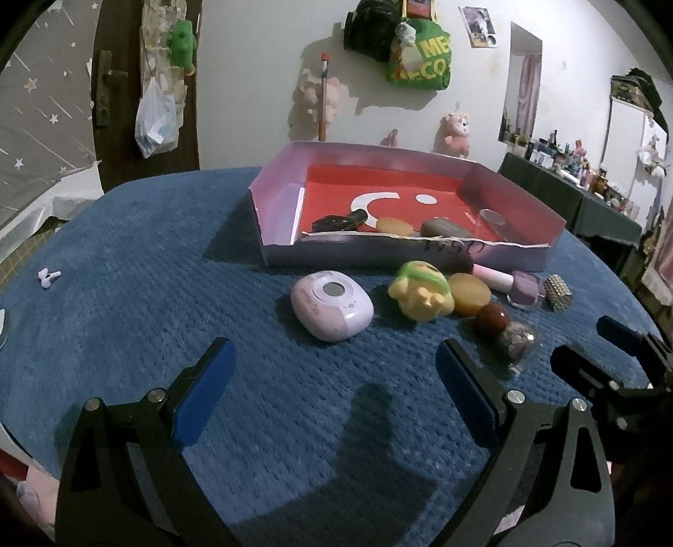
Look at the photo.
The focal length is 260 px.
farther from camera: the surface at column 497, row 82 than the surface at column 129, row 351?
Yes
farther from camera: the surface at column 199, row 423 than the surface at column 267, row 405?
No
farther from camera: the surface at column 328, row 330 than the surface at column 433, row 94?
No
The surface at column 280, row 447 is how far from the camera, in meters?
~0.099 meters
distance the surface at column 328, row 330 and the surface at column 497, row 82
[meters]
~1.709 meters
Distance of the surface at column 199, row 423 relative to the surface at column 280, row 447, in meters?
~0.049 meters
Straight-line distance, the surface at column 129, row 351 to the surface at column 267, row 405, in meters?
~0.102 meters
